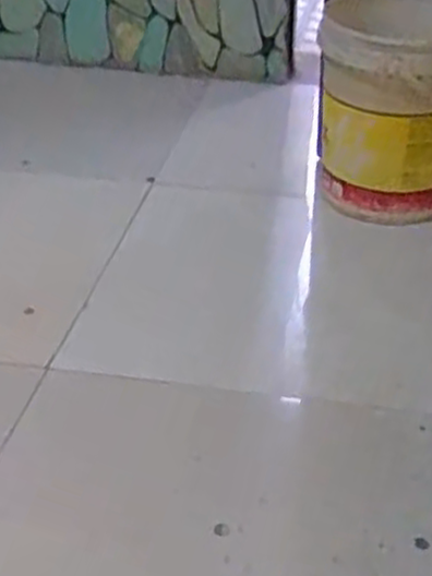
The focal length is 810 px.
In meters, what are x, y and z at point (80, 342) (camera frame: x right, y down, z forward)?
(-0.305, 0.122, 1.846)

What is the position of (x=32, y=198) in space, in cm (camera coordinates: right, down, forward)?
(-41.4, -20.3, 186.8)

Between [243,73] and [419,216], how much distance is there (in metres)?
0.792

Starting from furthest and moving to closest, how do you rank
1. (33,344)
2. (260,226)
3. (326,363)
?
(33,344)
(260,226)
(326,363)

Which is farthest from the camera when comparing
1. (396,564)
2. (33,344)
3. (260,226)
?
(33,344)

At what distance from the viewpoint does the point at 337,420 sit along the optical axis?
115.5 cm

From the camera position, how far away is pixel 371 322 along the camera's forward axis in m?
1.532

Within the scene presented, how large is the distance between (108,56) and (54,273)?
0.615 metres

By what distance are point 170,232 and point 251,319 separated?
0.262 metres

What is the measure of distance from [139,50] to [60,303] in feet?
2.283

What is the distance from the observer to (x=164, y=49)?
2.106 meters

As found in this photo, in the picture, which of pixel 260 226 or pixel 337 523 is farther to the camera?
pixel 260 226

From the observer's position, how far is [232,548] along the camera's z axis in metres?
0.988

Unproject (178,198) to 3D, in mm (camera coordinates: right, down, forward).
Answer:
(-81, -195, 1780)

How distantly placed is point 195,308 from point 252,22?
0.771 meters

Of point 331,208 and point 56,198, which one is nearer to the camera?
point 331,208

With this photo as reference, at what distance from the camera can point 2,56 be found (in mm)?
2124

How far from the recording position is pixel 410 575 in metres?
0.935

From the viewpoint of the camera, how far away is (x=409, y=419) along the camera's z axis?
3.781 feet

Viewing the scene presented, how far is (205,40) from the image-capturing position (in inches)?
83.26

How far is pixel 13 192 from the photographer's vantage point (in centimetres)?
188.0

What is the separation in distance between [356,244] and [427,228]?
156 millimetres
